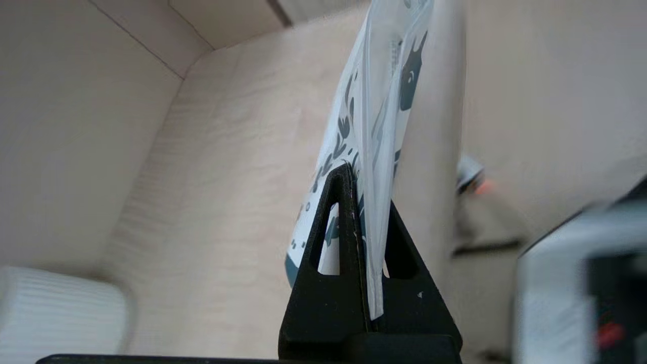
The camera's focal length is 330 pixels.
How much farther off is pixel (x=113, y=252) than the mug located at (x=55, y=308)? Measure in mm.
114
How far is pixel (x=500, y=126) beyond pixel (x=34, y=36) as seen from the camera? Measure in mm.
674
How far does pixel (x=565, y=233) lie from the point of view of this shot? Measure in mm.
614
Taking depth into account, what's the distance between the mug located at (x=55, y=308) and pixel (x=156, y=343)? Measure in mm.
81
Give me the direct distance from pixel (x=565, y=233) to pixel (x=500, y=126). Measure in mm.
490
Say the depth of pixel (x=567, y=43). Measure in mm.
1031
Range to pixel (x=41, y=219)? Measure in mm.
339
